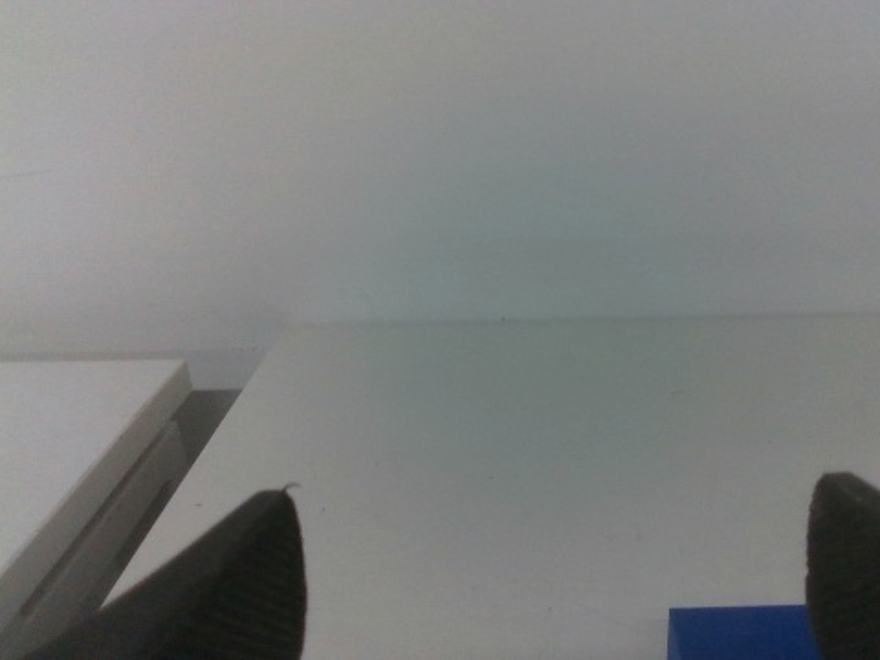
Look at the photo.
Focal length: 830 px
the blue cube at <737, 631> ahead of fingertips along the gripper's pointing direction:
141 mm
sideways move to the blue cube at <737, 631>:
72 mm to the right
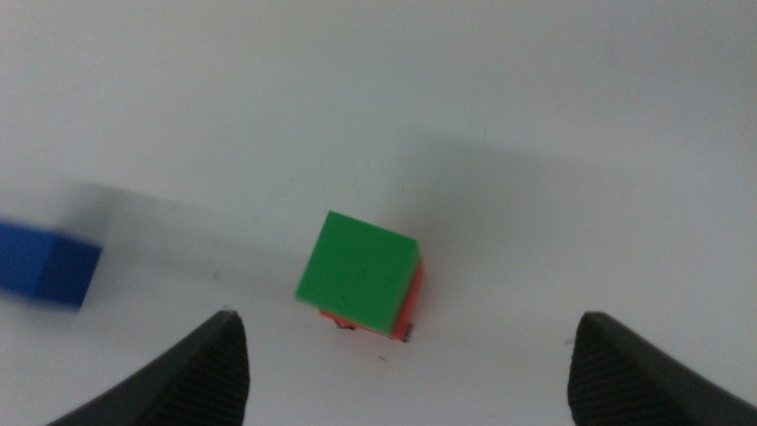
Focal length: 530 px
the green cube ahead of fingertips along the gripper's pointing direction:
145 mm
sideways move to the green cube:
17 mm to the left
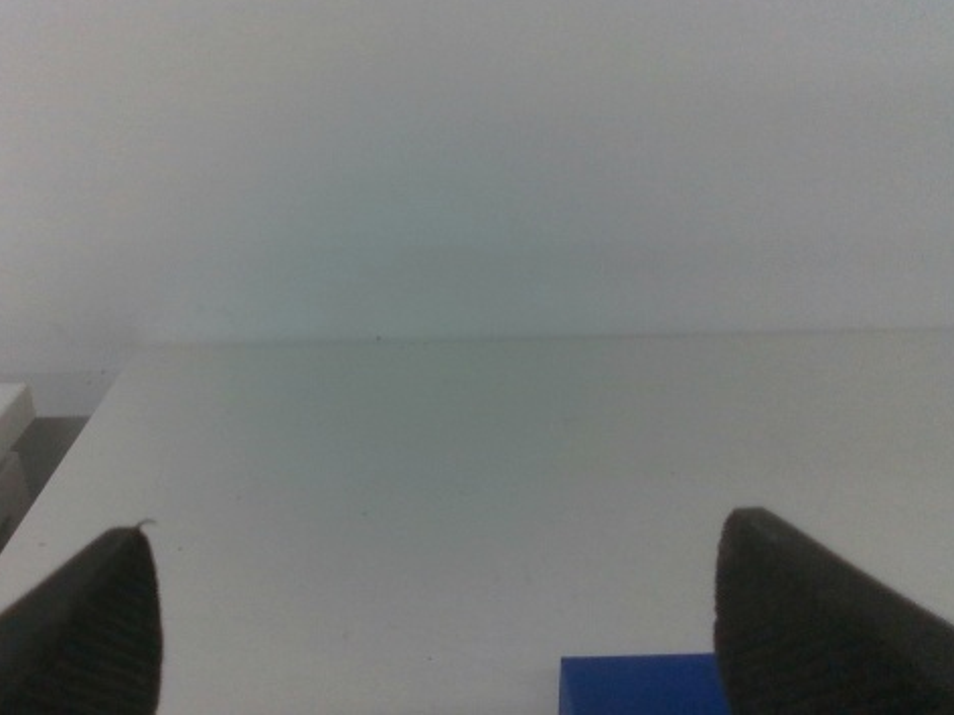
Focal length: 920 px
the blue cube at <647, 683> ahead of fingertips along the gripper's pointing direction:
141 mm
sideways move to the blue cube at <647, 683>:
75 mm to the right
